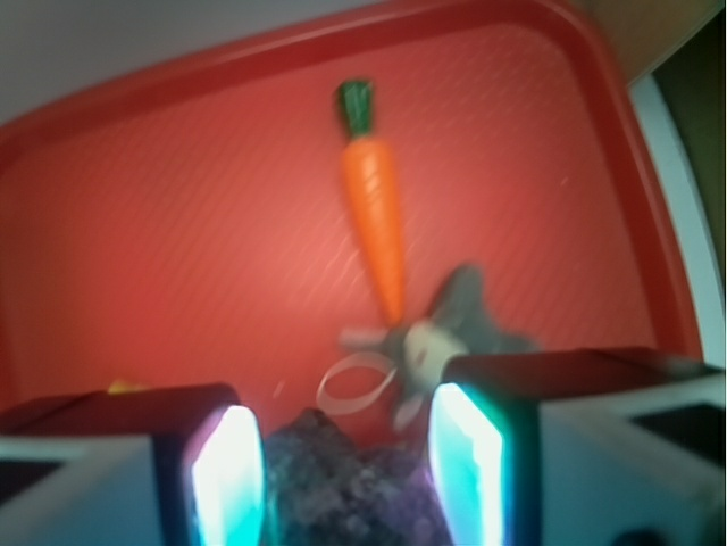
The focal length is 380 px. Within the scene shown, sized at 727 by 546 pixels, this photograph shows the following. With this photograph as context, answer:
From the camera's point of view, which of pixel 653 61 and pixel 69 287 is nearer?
pixel 653 61

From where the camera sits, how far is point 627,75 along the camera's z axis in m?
0.190

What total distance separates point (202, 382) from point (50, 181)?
0.160m

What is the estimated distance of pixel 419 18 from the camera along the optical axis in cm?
20.7

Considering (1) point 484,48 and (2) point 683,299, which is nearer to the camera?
(2) point 683,299

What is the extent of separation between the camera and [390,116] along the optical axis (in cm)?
21.3

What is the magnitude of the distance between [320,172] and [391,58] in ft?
0.261

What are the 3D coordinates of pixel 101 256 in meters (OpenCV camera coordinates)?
(-0.145, -0.013, 0.217)

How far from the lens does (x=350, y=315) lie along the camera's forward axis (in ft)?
0.679

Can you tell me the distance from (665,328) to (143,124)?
323 mm

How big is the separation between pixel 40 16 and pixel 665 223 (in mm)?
409

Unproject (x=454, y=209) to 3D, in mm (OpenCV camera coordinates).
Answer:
(61, -38, 208)

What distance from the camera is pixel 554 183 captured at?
20.7 cm

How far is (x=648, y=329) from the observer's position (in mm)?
200

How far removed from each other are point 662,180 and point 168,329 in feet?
1.000

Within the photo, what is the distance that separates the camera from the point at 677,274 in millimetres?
185

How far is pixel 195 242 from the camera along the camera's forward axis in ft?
0.702

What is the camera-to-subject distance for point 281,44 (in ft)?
0.693

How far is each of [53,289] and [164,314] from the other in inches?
2.95

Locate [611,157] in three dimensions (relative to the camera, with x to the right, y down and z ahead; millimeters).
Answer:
(151, -69, 202)
